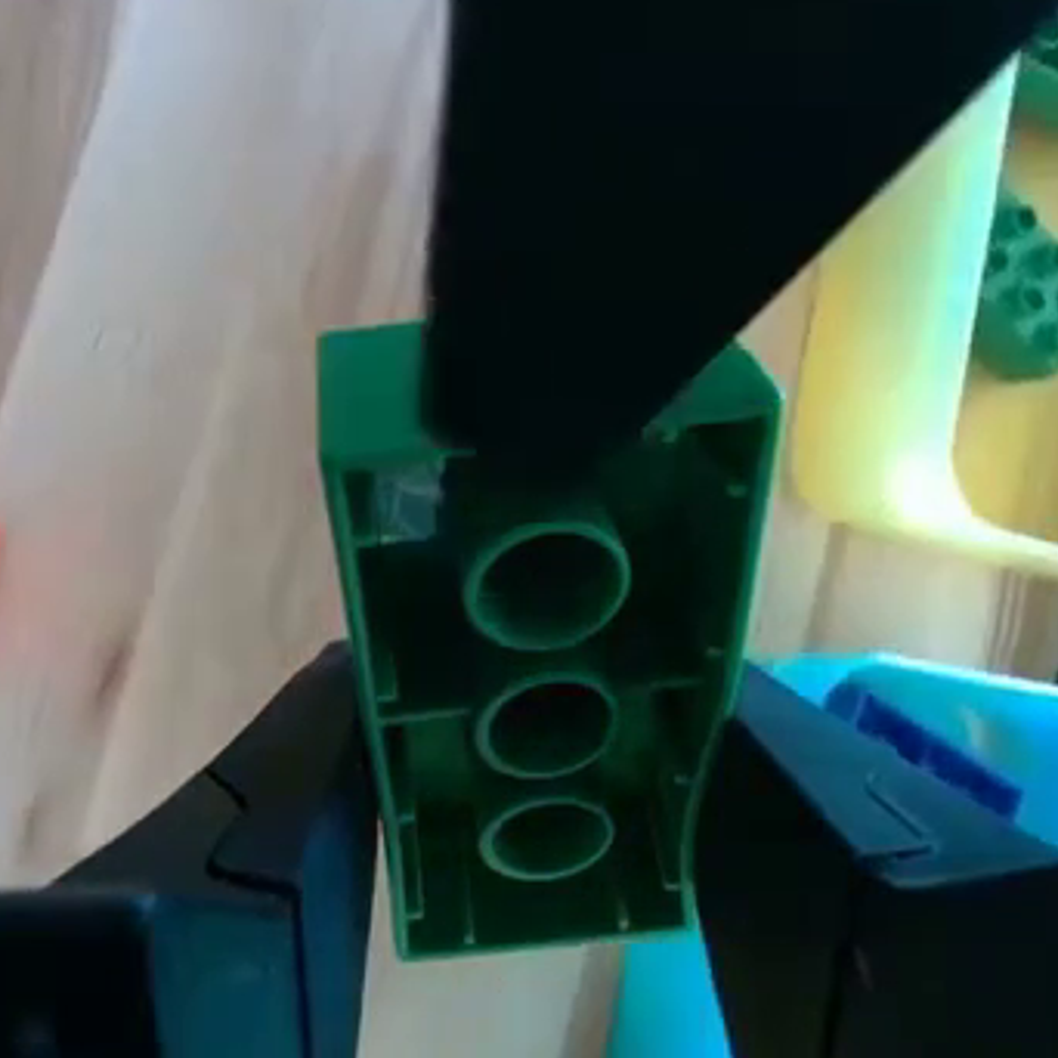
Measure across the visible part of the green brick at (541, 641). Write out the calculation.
Actual size: about 3.1 cm
Opposite edges: (351, 641), (744, 641)
Size in the image = 744 - 351 = 393 px
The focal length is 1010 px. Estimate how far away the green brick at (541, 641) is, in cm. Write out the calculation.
Distance from the camera = focal length * actual size / size in the image = 1010 * 3.1 / 393 = 8.0 cm
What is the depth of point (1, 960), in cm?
3.6
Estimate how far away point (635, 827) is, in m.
0.101
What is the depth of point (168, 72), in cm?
24.0
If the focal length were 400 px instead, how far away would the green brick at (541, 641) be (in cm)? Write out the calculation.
Distance from the camera = focal length * actual size / size in the image = 400 * 3.1 / 393 = 3.2 cm
